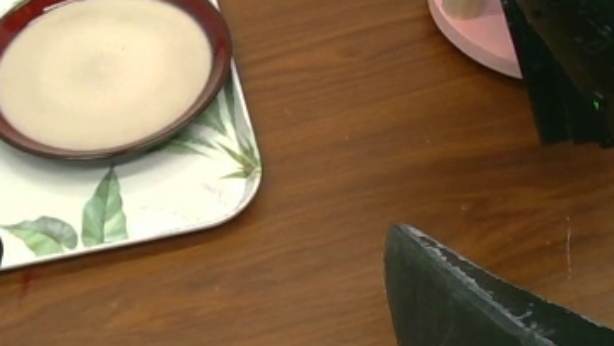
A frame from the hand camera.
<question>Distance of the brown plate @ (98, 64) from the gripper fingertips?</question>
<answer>About 40.0 cm from the brown plate @ (98, 64).</answer>
